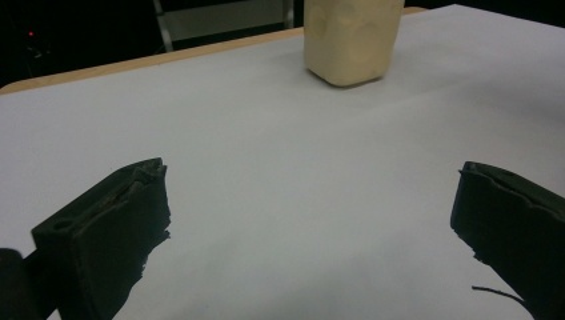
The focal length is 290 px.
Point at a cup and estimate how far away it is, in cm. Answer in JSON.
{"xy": [351, 40], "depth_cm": 28.3}
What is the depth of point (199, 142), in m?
0.25
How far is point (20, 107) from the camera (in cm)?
30.6
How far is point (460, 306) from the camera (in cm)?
14.5
